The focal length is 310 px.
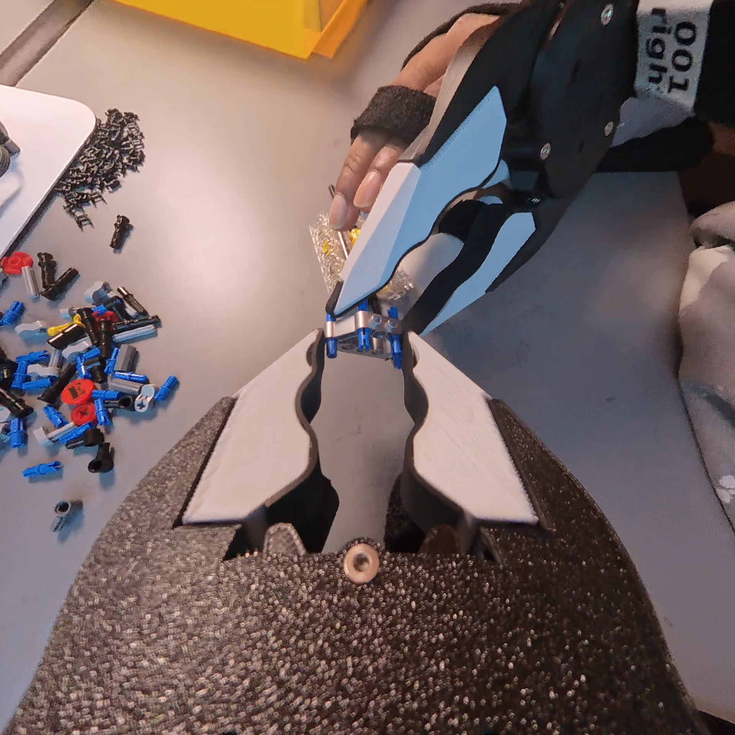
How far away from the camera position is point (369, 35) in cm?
32.5

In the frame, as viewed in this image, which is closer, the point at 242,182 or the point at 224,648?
the point at 224,648

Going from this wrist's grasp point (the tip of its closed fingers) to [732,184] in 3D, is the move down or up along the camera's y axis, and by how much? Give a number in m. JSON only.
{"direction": "up", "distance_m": 0.163}

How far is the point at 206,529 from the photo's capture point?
61 mm

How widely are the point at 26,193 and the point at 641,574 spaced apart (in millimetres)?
459

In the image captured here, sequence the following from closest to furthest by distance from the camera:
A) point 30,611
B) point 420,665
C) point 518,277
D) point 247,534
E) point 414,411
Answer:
point 420,665 → point 247,534 → point 414,411 → point 30,611 → point 518,277

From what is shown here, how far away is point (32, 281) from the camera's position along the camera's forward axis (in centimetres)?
19.4

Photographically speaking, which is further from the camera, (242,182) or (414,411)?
(242,182)

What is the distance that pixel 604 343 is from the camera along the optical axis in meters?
0.22

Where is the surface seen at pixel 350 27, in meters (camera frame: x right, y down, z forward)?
(-0.018, -0.357, 0.324)

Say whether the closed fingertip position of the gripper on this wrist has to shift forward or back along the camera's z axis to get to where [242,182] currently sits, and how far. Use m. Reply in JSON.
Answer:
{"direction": "forward", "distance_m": 0.090}

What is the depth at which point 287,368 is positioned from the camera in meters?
0.11

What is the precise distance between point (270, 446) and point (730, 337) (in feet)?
0.90

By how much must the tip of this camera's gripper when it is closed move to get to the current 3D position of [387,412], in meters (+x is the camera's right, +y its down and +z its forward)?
(0.012, 0.043, 0.039)

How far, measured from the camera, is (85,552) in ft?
0.50

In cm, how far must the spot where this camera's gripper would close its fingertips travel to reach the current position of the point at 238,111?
26.4

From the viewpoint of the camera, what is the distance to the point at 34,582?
5.80 inches

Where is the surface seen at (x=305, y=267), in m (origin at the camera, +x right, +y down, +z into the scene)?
(-0.045, -0.072, 0.222)

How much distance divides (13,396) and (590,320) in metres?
0.37

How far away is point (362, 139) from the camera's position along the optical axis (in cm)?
13.7

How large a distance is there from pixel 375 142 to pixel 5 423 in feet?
0.77

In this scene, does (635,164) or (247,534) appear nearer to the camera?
(247,534)

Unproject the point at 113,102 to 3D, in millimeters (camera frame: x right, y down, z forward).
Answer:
(-213, -222, 258)

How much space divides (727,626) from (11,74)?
63.2cm

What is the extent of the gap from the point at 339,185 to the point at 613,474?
228mm

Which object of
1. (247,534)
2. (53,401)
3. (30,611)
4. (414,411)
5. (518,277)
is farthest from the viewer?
(518,277)

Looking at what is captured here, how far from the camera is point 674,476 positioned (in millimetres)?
193
